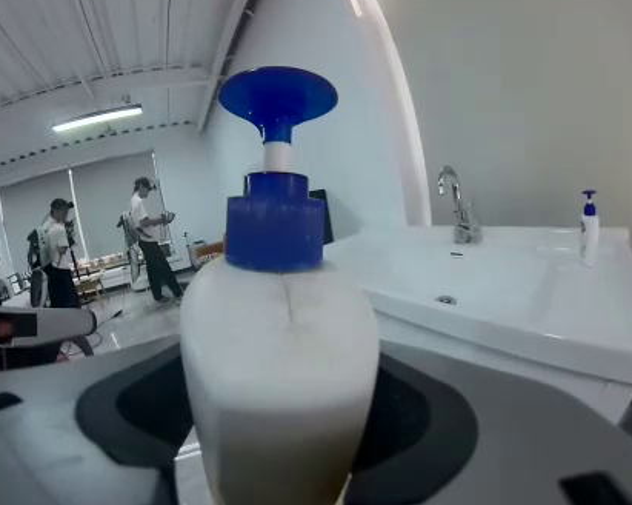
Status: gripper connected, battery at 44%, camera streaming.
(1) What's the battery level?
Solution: 44%
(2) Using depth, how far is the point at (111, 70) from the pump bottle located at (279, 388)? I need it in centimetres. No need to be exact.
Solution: roughly 322 centimeters
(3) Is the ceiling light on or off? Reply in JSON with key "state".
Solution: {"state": "on"}
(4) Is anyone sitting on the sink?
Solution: No
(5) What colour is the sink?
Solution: White
